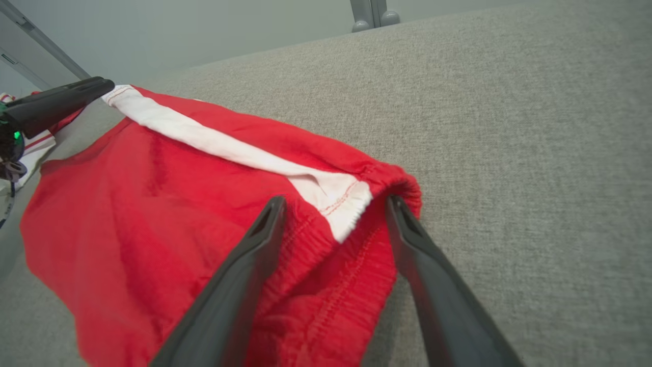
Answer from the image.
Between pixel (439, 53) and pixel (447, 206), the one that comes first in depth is pixel (447, 206).
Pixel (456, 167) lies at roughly 130 millimetres from the camera.
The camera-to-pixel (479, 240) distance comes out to 109 millimetres.
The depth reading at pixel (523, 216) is 109 millimetres.
